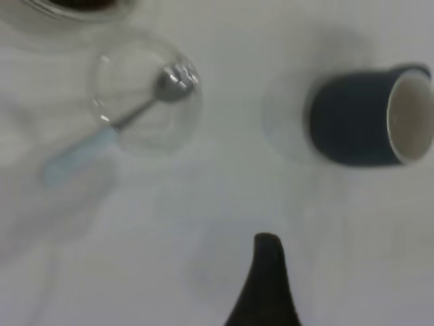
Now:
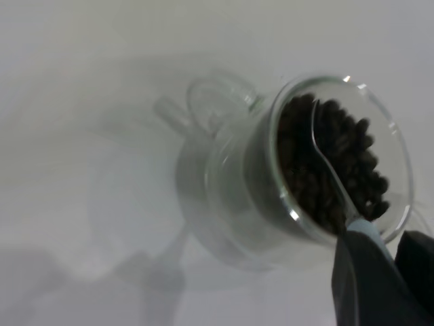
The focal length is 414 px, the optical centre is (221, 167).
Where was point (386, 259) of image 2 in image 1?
on the gripper
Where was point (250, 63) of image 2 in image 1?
out of view
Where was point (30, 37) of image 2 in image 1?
out of view
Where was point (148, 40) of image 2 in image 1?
out of view
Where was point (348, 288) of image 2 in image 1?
on the gripper
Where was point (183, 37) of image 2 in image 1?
out of view
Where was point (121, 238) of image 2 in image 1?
out of view
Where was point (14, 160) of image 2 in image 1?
out of view
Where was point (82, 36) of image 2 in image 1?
out of view
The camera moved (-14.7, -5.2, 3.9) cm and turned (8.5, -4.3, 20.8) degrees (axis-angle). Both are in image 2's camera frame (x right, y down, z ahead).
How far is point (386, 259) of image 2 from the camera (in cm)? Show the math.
In image 1: it moves with the camera, so can't triangulate
Estimated depth ≈ 11.0 cm
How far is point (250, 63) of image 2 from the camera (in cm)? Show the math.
In image 1: out of view, so can't triangulate
Estimated depth ≈ 29.5 cm
